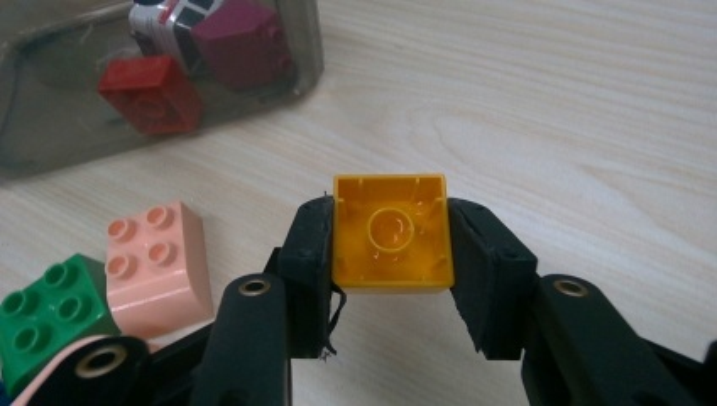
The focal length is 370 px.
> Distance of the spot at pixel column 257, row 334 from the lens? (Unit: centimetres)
5.8 centimetres
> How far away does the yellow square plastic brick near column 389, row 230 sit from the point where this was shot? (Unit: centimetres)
10.4 centimetres
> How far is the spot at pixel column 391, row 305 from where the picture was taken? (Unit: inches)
5.7 inches
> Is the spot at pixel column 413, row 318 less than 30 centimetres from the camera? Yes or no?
Yes
